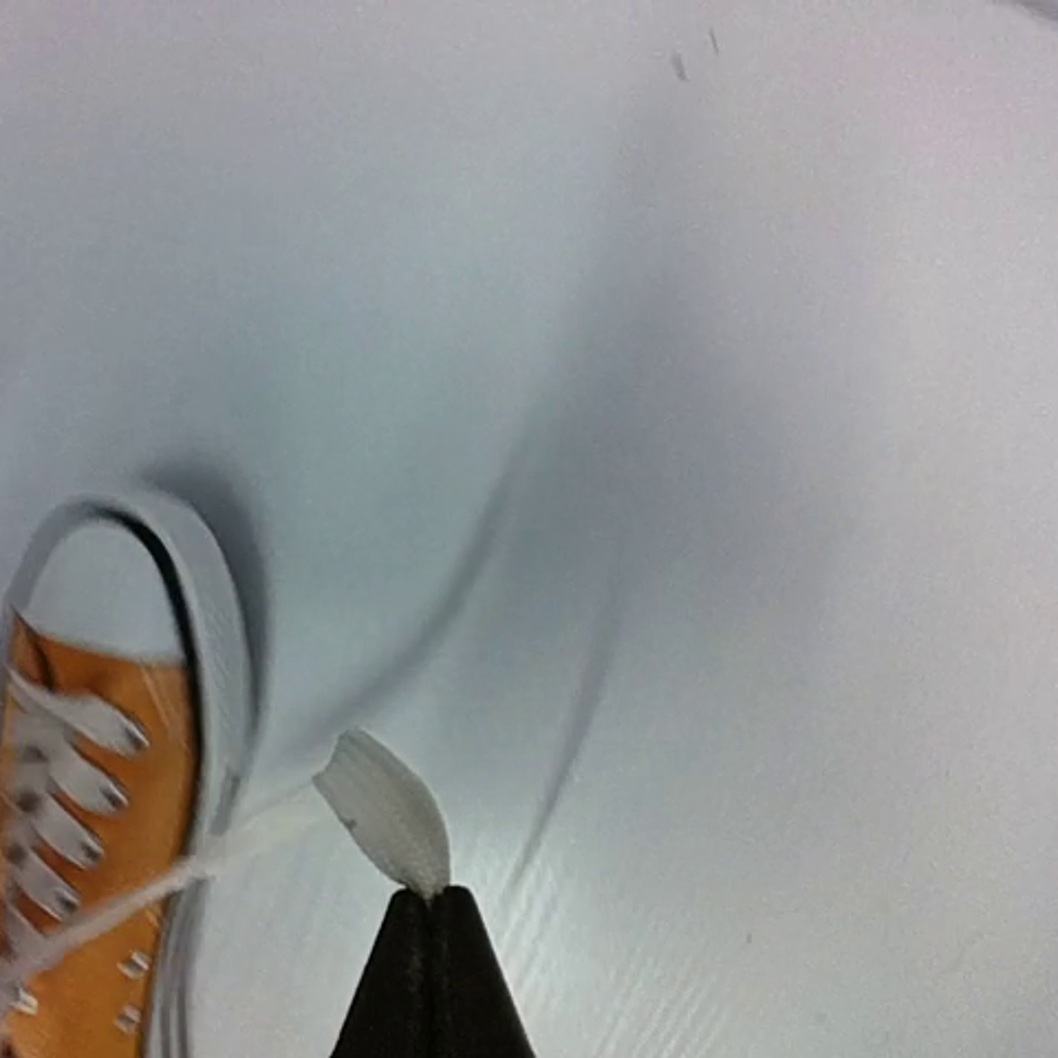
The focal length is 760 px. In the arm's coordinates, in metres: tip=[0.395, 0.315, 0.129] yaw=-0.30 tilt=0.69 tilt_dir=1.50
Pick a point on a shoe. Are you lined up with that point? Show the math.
Shoe: at (122, 684)
Where the gripper would land, going straight down: (525, 788)
Gap right in the picture: about -0.108 m
Gap up in the picture: about 0.030 m
Picture right, in the arm's axes = (cos(yaw), sin(yaw)) = (cos(-0.30), sin(-0.30)) = (0.955, -0.296)
Picture up, in the arm's axes = (-sin(yaw), cos(yaw)) = (0.296, 0.955)
Move = gap right * picture right + gap up * picture up = -0.108 * (0.955, -0.296) + 0.030 * (0.296, 0.955) = (-0.094, 0.061) m
New position = tip + move = (0.395, 0.315) + (-0.094, 0.061) = (0.301, 0.376) m
Distance to move = sqrt((-0.094)^2 + 0.061^2) = 0.112 m
Lined up (within 0.02 m)? 0.112 >= 0.02, so no
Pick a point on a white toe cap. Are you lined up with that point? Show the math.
White toe cap: at (102, 596)
Where the gripper would land, going straight down: (525, 788)
Gap right in the picture: about -0.116 m
Gap up in the picture: about 0.054 m
Picture right, in the arm's axes = (cos(yaw), sin(yaw)) = (cos(-0.30), sin(-0.30)) = (0.955, -0.296)
Picture up, in the arm's axes = (-sin(yaw), cos(yaw)) = (0.296, 0.955)
Move = gap right * picture right + gap up * picture up = -0.116 * (0.955, -0.296) + 0.054 * (0.296, 0.955) = (-0.095, 0.086) m
New position = tip + move = (0.395, 0.315) + (-0.095, 0.086) = (0.300, 0.401) m
Distance to move = sqrt((-0.095)^2 + 0.086^2) = 0.128 m
Lined up (within 0.02 m)? 0.128 >= 0.02, so no
